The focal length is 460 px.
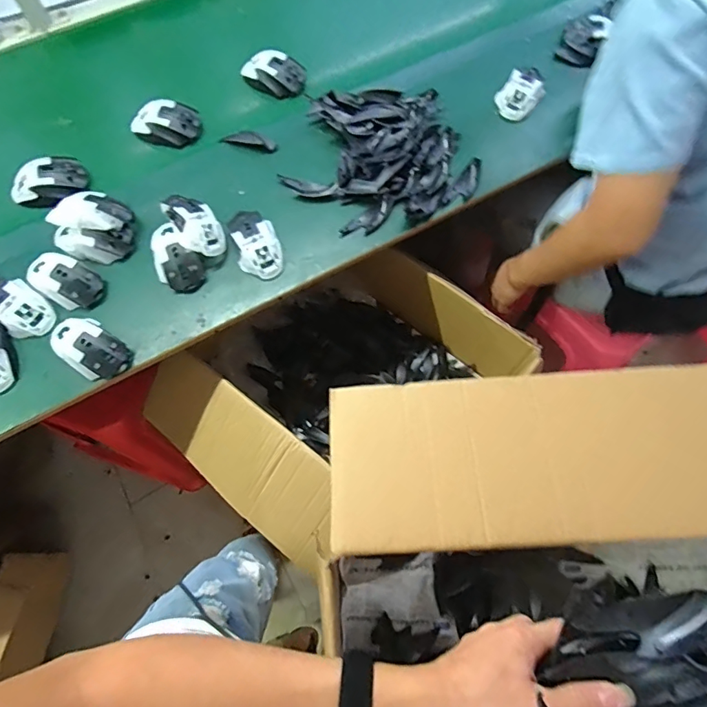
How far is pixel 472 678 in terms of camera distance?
0.984 ft

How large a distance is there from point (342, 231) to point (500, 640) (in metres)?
0.583

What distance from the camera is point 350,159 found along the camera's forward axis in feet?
2.485

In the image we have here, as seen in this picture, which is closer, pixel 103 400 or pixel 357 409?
pixel 357 409

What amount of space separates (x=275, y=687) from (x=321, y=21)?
1265mm

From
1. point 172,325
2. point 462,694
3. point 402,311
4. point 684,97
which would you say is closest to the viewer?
point 462,694

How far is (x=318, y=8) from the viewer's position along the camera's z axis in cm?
106.7

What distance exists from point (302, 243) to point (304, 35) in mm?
672

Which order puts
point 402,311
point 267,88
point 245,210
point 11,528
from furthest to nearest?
point 11,528
point 402,311
point 267,88
point 245,210

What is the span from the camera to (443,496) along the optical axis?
47.0 cm

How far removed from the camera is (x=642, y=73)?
529 mm

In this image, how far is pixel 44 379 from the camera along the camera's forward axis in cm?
65.7

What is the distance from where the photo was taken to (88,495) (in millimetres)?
1289

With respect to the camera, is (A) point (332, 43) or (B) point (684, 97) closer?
(B) point (684, 97)

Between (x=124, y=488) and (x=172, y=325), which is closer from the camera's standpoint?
(x=172, y=325)

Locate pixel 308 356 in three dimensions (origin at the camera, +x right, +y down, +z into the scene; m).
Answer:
(-0.096, 0.006, 0.985)

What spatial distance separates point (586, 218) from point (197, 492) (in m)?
1.143

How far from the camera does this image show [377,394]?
0.534 metres

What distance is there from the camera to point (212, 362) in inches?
36.95

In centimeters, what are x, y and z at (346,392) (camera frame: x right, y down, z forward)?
(-0.8, 4.6, 53.8)

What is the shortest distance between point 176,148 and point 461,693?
84.3 cm

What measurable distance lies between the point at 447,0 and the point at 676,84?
829mm

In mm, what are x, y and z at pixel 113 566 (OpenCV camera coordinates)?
(-655, 581, 1255)
